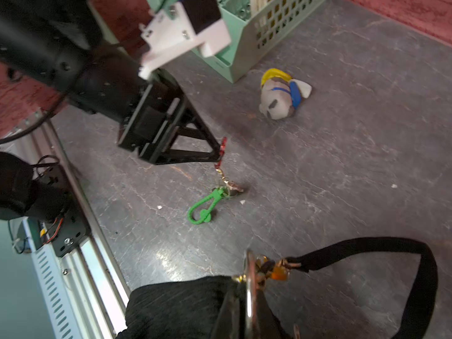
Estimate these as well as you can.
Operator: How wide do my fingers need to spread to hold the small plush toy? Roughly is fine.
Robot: about 0.07 m
